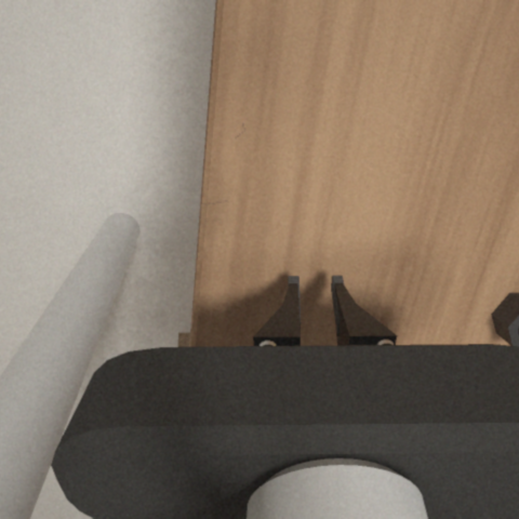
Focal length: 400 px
Does the TCP fall short of the nut after 30mm along its heading?
=> No
How far is it, along the gripper's heading, from the fingertips to the spot at pixel (403, 56)? Answer in millimetres.
=> Roughly 37mm
Is the gripper currently to the right of the nut, so that it must move left?
=> No
How far is it, along the gripper's heading, from the fingertips to the spot at pixel (289, 98)? Answer in millimetres.
=> Roughly 24mm
Is the spot at pixel (403, 56) on the left or right of the gripper as seen in the photo?
=> Right
What is the remaining forward travel for the fingers to reach the spot at pixel (343, 41)? Answer in millimetres.
=> Roughly 33mm
Left of the end effector or right of it, where's the spot at pixel (289, 98)?
=> Left
